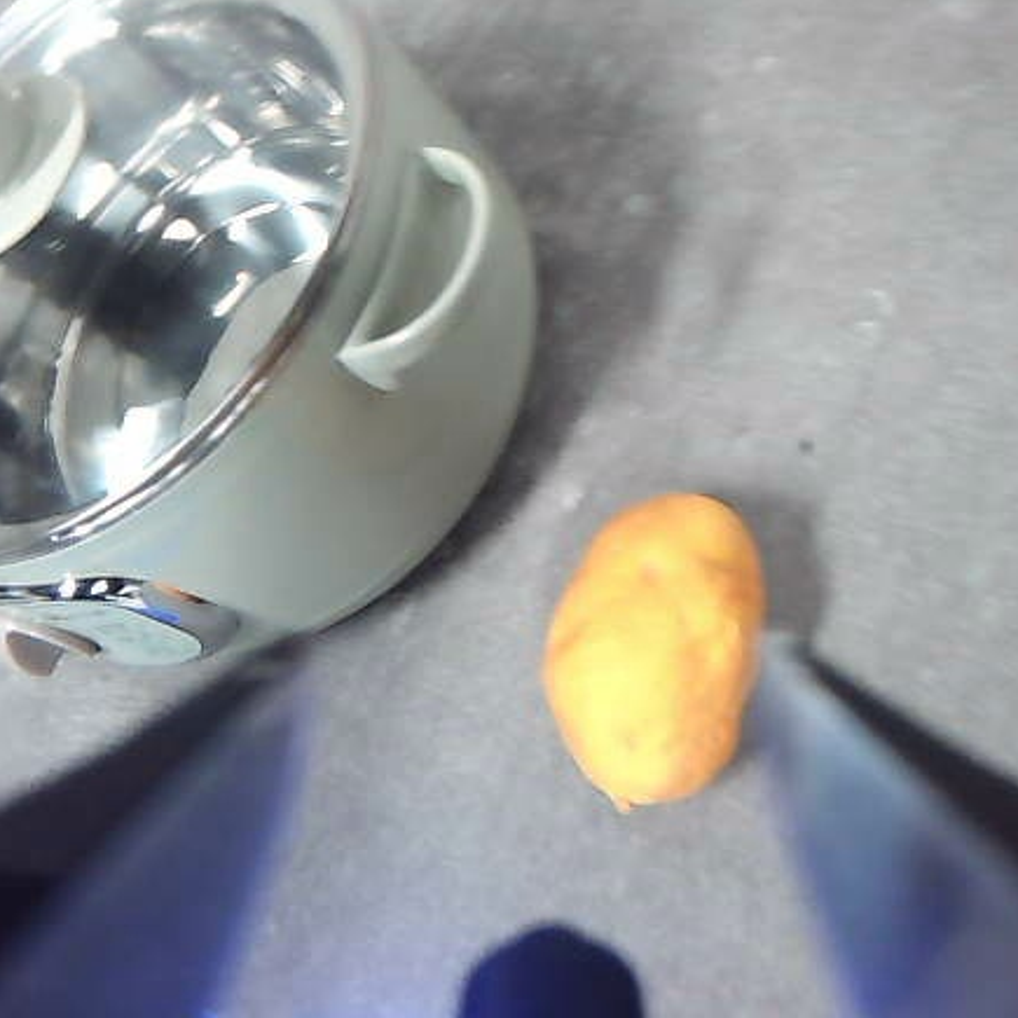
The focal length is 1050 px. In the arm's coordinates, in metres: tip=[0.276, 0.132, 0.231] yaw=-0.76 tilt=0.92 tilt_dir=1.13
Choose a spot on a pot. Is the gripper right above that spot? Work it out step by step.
Pot: at (172, 340)
Spot straight below the gripper: (807, 862)
Error right in the picture ≈ -0.247 m
Error up in the picture ≈ 0.219 m
Picture right, in the arm's axes = (cos(yaw), sin(yaw)) = (cos(-0.76), sin(-0.76)) = (0.725, -0.689)
Picture up, in the arm's axes = (-sin(yaw), cos(yaw)) = (0.689, 0.725)
Move = error right · picture right + error up · picture up = -0.247 · (0.725, -0.689) + 0.219 · (0.689, 0.725) = (-0.028, 0.329) m
New position = tip + move = (0.276, 0.132) + (-0.028, 0.329) = (0.248, 0.461) m
Distance to move = √((-0.028)² + 0.329²) = 0.330 m
Lined up (within 0.02 m)? 0.330 ≥ 0.02, so no
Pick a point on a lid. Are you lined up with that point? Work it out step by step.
Lid: at (99, 216)
Spot straight below the gripper: (807, 862)
Error right in the picture ≈ -0.254 m
Error up in the picture ≈ 0.254 m
Picture right, in the arm's axes = (cos(yaw), sin(yaw)) = (cos(-0.76), sin(-0.76)) = (0.725, -0.689)
Picture up, in the arm's axes = (-sin(yaw), cos(yaw)) = (0.689, 0.725)
Move = error right · picture right + error up · picture up = -0.254 · (0.725, -0.689) + 0.254 · (0.689, 0.725) = (-0.009, 0.359) m
New position = tip + move = (0.276, 0.132) + (-0.009, 0.359) = (0.267, 0.491) m
Distance to move = √((-0.009)² + 0.359²) = 0.359 m
Lined up (within 0.02 m)? 0.359 ≥ 0.02, so no
